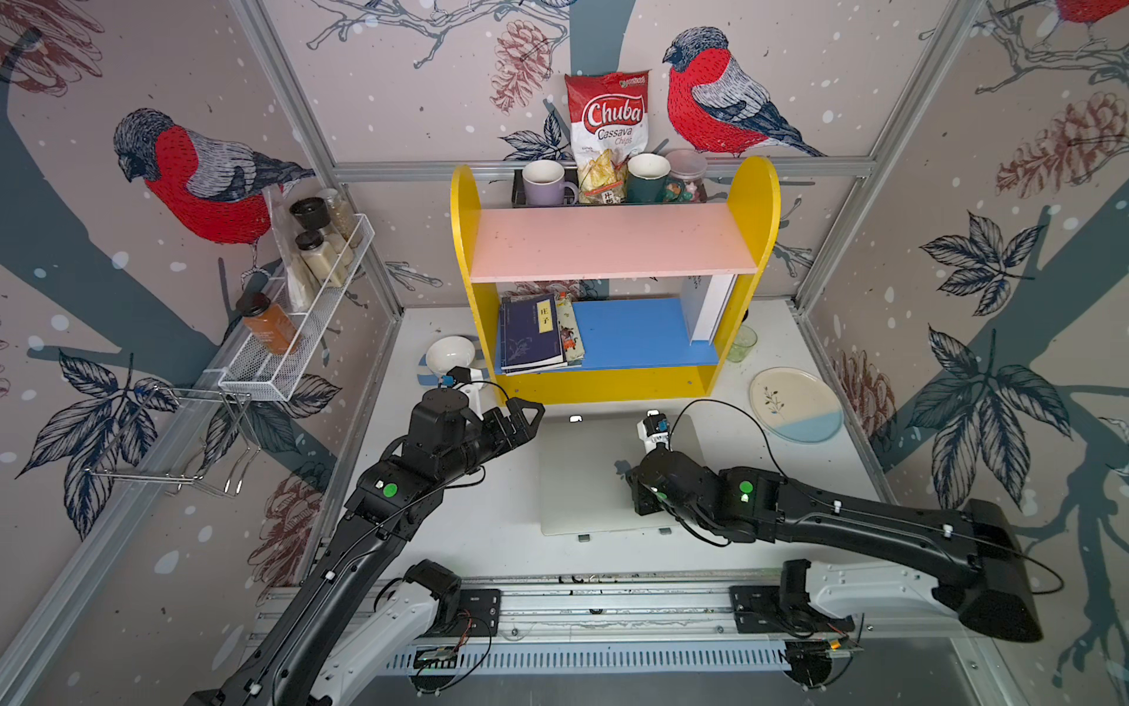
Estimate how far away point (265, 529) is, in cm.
76.9
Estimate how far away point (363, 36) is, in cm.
77.8
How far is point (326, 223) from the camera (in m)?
0.811
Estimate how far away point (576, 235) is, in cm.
79.2
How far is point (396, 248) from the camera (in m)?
1.103
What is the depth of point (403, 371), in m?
1.066
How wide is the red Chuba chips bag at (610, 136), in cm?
17.3
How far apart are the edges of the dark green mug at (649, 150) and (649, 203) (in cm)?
10.7
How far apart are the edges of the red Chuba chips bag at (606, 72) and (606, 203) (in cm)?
23.3
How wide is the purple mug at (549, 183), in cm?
10.1
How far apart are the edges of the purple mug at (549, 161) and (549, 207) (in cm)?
9.2
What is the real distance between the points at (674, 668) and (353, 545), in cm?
56.8
